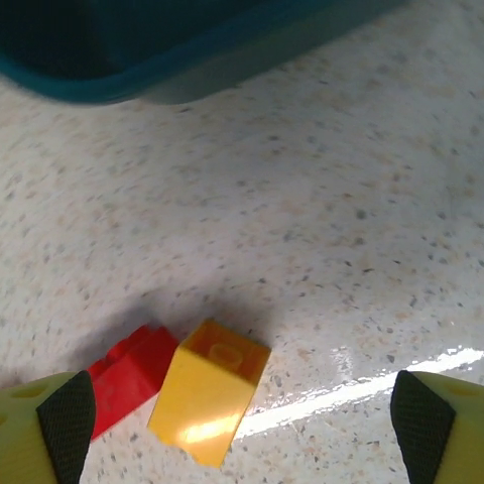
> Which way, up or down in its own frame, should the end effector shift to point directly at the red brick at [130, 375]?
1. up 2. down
2
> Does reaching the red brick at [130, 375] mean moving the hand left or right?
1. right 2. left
2
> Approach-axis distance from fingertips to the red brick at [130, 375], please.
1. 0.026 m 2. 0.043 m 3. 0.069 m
2
